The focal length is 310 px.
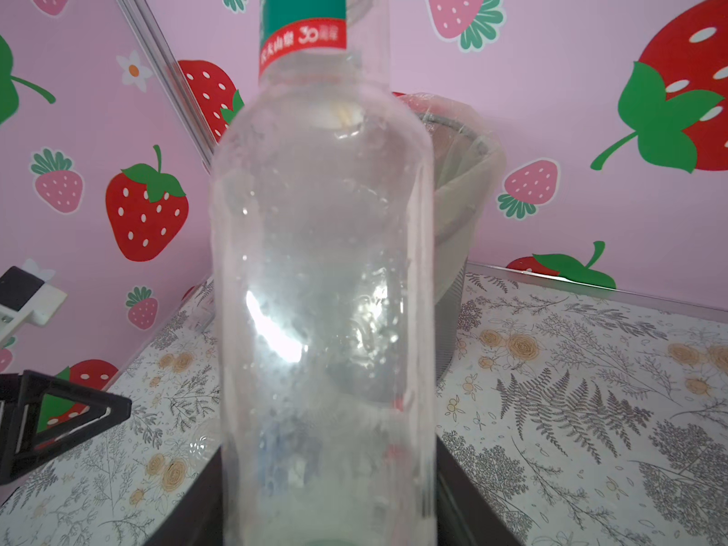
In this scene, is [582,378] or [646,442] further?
[582,378]

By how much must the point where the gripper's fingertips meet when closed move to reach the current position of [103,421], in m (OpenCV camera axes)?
(-0.201, 0.064, 0.135)

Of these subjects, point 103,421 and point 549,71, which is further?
point 549,71

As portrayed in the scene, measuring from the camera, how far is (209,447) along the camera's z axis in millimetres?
436

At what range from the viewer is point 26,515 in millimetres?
411

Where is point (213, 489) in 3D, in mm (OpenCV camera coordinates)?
(-33, 44, 65)

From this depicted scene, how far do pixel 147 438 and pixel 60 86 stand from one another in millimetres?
550

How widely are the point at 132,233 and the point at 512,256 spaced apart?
2.391 feet

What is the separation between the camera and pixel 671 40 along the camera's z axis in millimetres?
320

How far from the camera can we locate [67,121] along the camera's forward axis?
17.89 inches

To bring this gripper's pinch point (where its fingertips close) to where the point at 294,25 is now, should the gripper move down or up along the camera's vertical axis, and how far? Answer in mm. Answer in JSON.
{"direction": "up", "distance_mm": 109}

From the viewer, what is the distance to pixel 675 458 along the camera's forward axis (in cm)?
36.1

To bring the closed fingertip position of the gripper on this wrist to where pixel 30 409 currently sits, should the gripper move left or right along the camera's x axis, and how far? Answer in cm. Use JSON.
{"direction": "left", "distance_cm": 22.3}

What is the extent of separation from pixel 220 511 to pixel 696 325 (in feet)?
1.966

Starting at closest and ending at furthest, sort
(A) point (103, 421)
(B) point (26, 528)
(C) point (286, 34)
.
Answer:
1. (C) point (286, 34)
2. (A) point (103, 421)
3. (B) point (26, 528)

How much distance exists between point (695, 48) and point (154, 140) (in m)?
0.789

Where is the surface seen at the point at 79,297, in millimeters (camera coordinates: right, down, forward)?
(-529, 42, 516)

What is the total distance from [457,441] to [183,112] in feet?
2.464

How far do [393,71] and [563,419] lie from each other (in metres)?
0.475

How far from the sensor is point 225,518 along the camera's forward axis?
2.51 inches

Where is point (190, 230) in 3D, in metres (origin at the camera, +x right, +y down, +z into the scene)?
(-0.419, -0.096, 0.695)

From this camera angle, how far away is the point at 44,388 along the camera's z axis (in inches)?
7.85

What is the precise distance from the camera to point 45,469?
17.78 inches

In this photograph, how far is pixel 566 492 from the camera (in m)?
0.353

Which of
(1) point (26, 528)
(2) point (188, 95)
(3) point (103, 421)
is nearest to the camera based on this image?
(3) point (103, 421)

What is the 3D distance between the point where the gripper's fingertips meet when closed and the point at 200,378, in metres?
0.520

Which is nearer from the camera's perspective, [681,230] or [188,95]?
[681,230]
